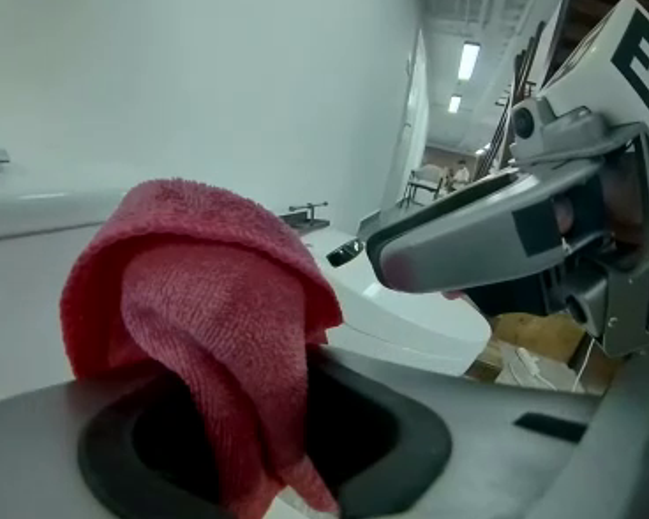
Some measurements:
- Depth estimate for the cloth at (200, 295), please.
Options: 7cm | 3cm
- 7cm
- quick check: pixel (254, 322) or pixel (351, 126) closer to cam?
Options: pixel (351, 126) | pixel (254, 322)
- pixel (254, 322)
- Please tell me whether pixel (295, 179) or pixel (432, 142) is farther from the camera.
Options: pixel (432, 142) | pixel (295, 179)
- pixel (432, 142)
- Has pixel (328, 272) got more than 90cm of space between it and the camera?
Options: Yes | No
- No
